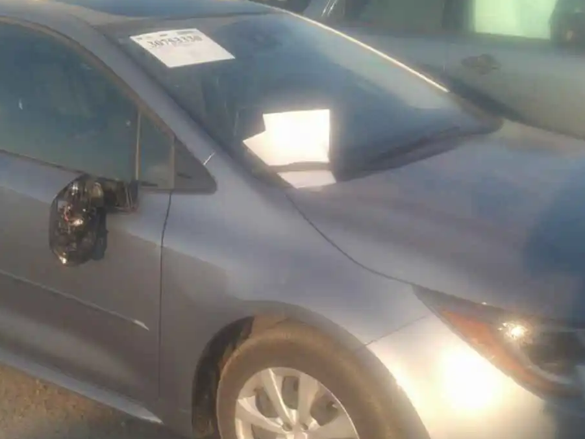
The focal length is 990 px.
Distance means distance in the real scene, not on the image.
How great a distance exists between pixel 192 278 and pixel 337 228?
1.65 ft

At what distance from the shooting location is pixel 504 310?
2756mm

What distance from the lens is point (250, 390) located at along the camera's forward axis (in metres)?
3.14

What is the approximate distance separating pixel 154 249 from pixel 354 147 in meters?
0.84

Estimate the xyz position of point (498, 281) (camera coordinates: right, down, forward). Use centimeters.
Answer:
(58, 18, 283)

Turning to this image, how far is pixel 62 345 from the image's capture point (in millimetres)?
3595

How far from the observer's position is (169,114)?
339 centimetres

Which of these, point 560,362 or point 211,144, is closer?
point 560,362

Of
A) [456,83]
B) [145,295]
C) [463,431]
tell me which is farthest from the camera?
[456,83]

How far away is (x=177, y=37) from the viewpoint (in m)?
3.81

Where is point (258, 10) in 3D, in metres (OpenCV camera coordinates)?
(-0.15, -0.90, 4.39)

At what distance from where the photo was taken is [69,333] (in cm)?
356

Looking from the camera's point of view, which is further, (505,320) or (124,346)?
(124,346)

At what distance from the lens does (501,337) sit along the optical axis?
8.94 ft

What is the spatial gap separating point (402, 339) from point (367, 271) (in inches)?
9.4

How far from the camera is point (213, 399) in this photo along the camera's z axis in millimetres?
3361

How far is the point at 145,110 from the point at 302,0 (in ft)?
12.0

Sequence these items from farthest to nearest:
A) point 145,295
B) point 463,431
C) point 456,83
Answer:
1. point 456,83
2. point 145,295
3. point 463,431

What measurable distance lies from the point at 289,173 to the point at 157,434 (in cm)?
119

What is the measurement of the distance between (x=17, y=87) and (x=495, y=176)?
1.83 meters

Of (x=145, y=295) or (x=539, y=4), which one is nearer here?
(x=145, y=295)

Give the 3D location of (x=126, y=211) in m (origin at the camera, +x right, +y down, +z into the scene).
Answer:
(-0.56, -0.03, 3.34)

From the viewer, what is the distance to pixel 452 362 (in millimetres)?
2713
